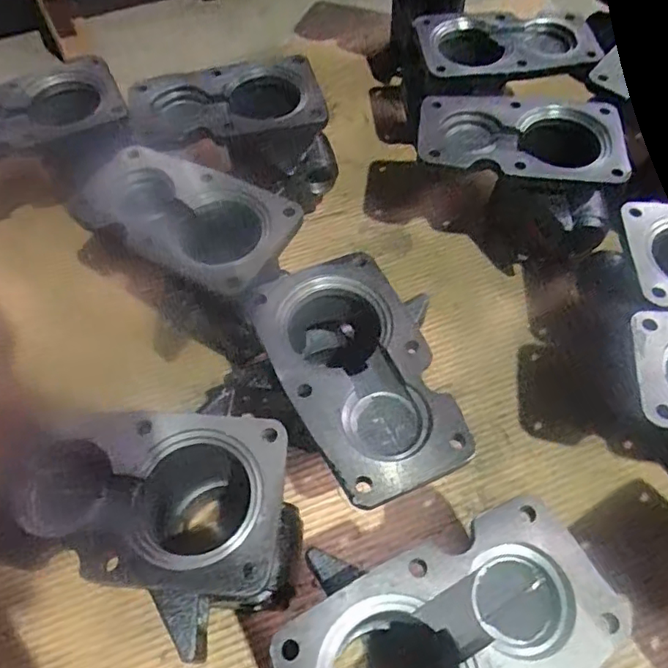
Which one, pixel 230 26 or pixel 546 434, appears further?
pixel 230 26

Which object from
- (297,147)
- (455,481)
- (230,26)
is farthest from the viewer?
(230,26)

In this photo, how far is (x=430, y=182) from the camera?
660mm

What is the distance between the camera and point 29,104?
1.923 feet

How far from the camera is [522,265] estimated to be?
61.6cm

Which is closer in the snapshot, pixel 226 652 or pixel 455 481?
pixel 226 652

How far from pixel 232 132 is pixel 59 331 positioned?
26.6 cm

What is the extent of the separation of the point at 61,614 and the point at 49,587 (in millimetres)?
23

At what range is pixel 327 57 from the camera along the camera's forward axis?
802mm

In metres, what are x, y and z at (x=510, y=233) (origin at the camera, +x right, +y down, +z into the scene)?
(0.189, -0.108, 0.622)

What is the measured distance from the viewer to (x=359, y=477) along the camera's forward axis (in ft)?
1.228

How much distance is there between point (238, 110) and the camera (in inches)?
22.14

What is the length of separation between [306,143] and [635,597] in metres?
0.490

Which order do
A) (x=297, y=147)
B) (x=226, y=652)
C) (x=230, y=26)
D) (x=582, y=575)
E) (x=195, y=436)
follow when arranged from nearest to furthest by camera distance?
(x=582, y=575)
(x=195, y=436)
(x=226, y=652)
(x=297, y=147)
(x=230, y=26)

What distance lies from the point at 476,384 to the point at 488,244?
0.170 meters

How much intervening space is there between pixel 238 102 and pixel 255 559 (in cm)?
42.0

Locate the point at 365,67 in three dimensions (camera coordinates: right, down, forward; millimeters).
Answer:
(44, -369, 805)

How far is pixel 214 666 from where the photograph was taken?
1.406 feet

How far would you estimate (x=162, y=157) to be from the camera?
1.754 feet

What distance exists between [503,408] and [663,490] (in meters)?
0.146

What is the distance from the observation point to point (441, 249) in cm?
63.4

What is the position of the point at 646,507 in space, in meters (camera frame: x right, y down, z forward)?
(0.262, 0.146, 0.487)
